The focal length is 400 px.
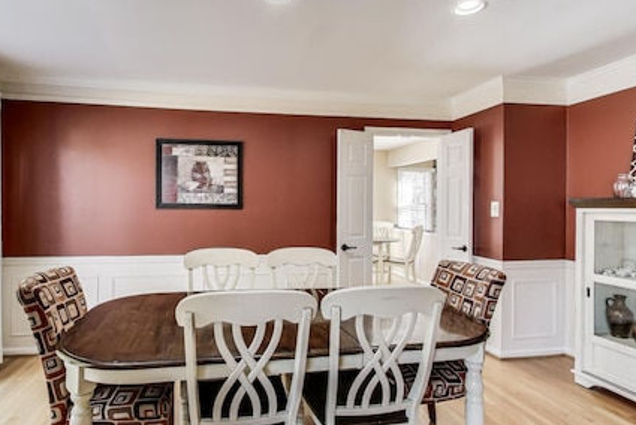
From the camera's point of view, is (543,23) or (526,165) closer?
(543,23)

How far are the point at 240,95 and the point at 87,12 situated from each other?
1611 millimetres

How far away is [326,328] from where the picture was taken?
181 cm

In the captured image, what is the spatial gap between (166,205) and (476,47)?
2.69 m

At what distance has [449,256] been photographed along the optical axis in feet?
13.2

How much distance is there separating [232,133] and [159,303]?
1.97 metres

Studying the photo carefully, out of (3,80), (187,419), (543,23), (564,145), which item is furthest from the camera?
(564,145)

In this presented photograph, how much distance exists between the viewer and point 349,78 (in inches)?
136

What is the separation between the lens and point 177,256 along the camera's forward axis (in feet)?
11.5

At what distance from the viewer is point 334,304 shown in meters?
1.38

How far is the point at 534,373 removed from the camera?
3290 millimetres

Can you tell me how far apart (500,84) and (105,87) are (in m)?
3.33

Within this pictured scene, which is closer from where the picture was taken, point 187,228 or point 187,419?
point 187,419

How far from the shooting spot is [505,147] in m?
3.61

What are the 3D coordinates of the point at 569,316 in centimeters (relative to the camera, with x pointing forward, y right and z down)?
(374, 214, 91)

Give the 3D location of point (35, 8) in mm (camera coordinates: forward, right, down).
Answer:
(2076, -1559, -1123)

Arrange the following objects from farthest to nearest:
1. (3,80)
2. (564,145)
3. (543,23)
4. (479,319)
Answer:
(564,145)
(3,80)
(543,23)
(479,319)

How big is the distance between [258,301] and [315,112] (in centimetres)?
286

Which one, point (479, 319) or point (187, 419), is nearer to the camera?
point (187, 419)

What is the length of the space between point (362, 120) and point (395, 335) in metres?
2.73

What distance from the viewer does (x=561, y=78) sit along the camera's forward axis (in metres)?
3.65

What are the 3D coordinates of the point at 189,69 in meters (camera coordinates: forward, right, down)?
(3.08, -1.02, -1.11)

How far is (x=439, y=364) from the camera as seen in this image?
2.01 meters
